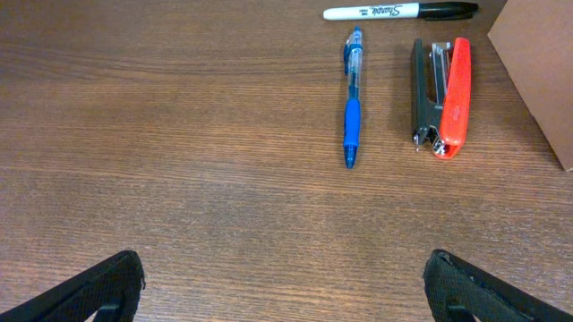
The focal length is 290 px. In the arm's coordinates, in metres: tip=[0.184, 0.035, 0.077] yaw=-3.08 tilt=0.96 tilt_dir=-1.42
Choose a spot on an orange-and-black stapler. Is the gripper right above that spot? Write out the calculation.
Orange-and-black stapler: pixel (442, 76)
Where the gripper would land: (304, 289)
Gap right in the image ≈ 0.107 m
Gap up in the image ≈ 0.143 m
Image right, in the arm's axes = (cos(yaw), sin(yaw)) = (cos(-3.08), sin(-3.08)) = (-0.998, -0.062)
Image up, in the arm's axes = (-sin(yaw), cos(yaw)) = (0.062, -0.998)
Move = gap right × image right + gap up × image up = 0.107 × (-0.998, -0.062) + 0.143 × (0.062, -0.998) = (-0.098, -0.149) m
New position = tip + move = (0.184, 0.035) + (-0.098, -0.149) = (0.086, -0.114) m
Distance to move = √((-0.098)² + (-0.149)²) = 0.178 m
Lined up (within 0.02 m)? 0.178 ≥ 0.02, so no
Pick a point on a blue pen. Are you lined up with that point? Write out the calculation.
Blue pen: pixel (353, 48)
Where the gripper would land: (304, 289)
Gap right in the image ≈ 0.047 m
Gap up in the image ≈ 0.190 m
Image right, in the arm's axes = (cos(yaw), sin(yaw)) = (cos(-3.08), sin(-3.08)) = (-0.998, -0.062)
Image up, in the arm's axes = (-sin(yaw), cos(yaw)) = (0.062, -0.998)
Move = gap right × image right + gap up × image up = 0.047 × (-0.998, -0.062) + 0.190 × (0.062, -0.998) = (-0.035, -0.193) m
New position = tip + move = (0.184, 0.035) + (-0.035, -0.193) = (0.149, -0.158) m
Distance to move = √((-0.035)² + (-0.193)²) = 0.196 m
Lined up (within 0.02 m)? 0.196 ≥ 0.02, so no
